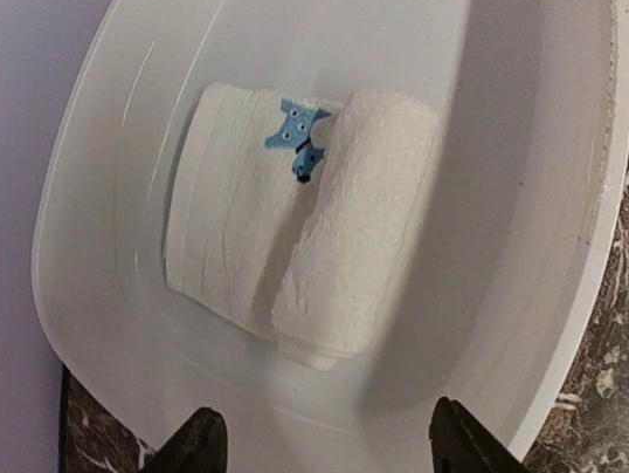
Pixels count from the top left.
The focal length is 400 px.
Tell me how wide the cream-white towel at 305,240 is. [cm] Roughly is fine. 4 cm
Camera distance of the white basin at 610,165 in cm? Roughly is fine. 11 cm
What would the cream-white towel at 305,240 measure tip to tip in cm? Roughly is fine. 13 cm
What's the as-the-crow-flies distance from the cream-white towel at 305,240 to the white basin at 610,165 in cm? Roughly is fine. 13 cm
